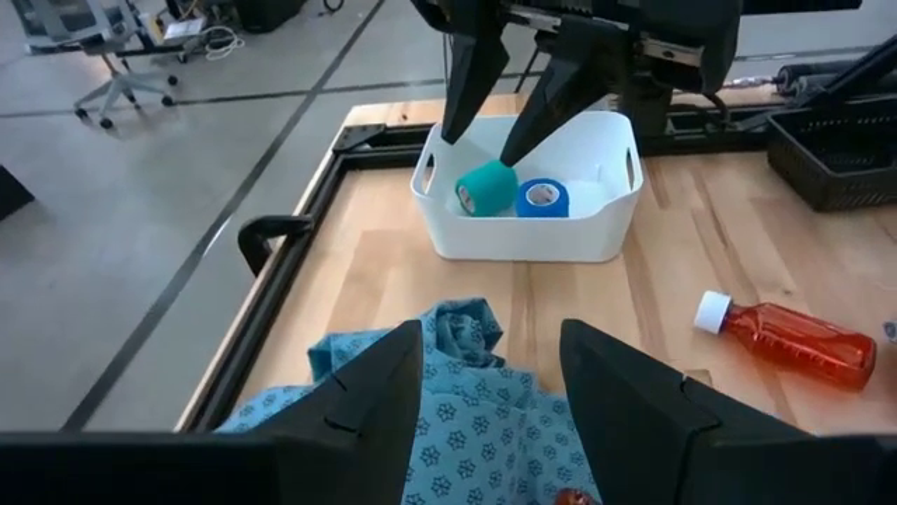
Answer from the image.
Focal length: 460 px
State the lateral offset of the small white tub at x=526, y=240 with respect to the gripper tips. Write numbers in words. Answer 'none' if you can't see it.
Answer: five centimetres to the right
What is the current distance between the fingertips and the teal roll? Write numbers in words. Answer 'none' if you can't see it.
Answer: thirty-four centimetres
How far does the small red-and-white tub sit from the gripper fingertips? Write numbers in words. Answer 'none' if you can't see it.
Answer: none
